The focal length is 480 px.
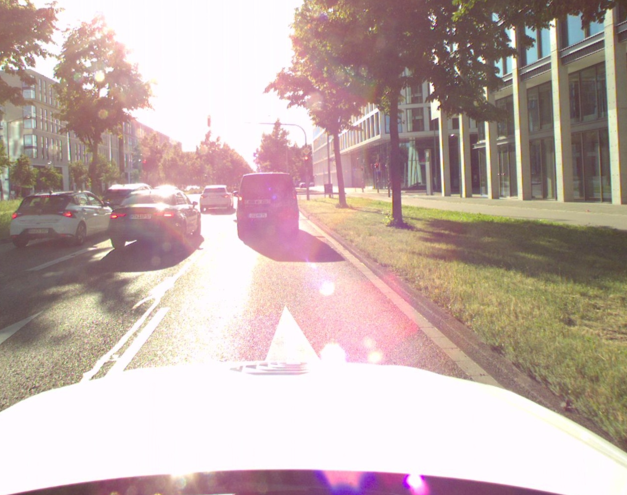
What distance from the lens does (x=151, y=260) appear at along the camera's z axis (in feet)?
31.6

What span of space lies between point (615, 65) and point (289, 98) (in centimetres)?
1422

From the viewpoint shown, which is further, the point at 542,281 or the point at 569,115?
the point at 569,115

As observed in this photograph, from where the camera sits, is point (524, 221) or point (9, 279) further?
point (524, 221)

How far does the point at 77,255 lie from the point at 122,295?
4792 mm

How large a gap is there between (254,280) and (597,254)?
18.9 feet

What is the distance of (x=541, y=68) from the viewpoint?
1004 inches

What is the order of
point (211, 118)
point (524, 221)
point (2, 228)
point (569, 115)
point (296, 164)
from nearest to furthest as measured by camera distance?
1. point (2, 228)
2. point (524, 221)
3. point (569, 115)
4. point (211, 118)
5. point (296, 164)

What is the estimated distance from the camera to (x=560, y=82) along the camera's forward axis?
23811 millimetres

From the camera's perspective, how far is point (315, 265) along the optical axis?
8.77m

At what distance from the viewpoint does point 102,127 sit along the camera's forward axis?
21.9 meters

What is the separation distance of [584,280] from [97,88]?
21.4m

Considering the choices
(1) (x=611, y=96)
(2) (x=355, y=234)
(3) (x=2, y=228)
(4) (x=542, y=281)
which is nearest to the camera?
(4) (x=542, y=281)

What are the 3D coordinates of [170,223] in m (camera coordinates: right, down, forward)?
(-3.26, -0.53, 10.55)

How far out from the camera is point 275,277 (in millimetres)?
7767

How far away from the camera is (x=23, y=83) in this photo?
13.6m

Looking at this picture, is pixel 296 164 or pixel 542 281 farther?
pixel 296 164

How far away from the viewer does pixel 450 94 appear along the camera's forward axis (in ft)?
42.0

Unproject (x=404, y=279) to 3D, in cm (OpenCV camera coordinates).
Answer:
(123, 41, 703)

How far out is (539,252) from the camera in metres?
9.10

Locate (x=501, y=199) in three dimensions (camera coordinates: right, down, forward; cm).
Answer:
(1077, -291, 2924)

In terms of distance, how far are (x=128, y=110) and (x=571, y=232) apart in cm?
1905

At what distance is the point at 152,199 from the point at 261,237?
3.40 meters
